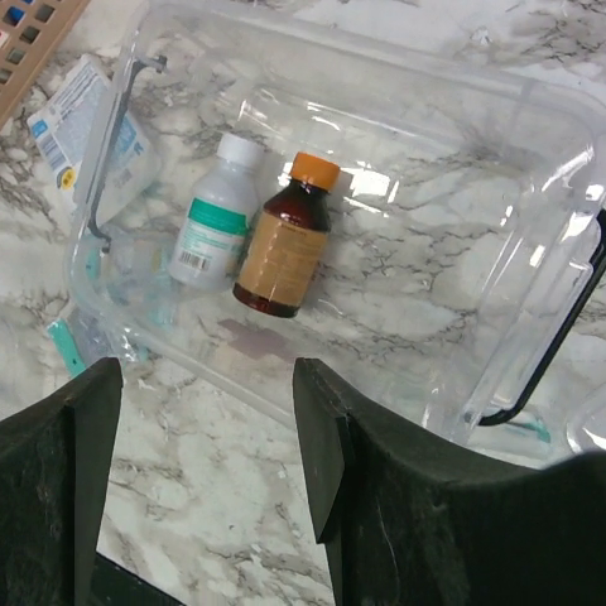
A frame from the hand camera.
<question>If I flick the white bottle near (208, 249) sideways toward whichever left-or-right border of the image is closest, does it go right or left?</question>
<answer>Left</answer>
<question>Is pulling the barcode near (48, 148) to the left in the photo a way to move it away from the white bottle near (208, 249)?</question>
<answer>Yes</answer>
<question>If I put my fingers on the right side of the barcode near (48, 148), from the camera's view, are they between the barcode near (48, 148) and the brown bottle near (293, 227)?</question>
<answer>Yes</answer>
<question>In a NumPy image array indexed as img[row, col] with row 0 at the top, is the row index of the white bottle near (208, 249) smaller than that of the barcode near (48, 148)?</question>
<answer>No</answer>
